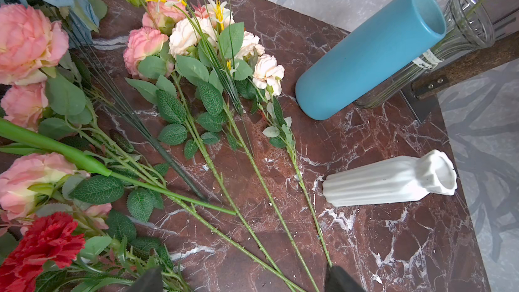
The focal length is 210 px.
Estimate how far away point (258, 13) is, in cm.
45.0
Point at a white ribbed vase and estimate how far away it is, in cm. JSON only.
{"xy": [399, 179], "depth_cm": 27.8}
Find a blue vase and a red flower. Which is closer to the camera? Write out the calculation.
Blue vase: at (407, 27), depth ~ 25.4 cm
Red flower: at (48, 242), depth ~ 16.9 cm
Comparison: 16.9 < 25.4
Closer: red flower
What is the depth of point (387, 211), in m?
0.461
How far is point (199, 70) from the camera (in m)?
0.304
